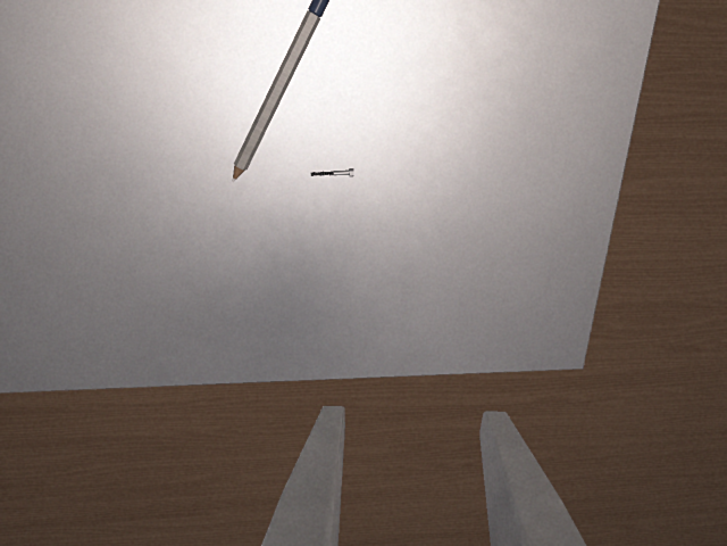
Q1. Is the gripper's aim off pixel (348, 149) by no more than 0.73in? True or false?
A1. False

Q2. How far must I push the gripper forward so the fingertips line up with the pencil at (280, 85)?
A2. 9.0in

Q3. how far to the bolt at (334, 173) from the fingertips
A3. 9.2in

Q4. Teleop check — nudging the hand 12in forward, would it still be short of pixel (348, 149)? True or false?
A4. False

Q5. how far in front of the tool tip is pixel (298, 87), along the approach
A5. 9.4in

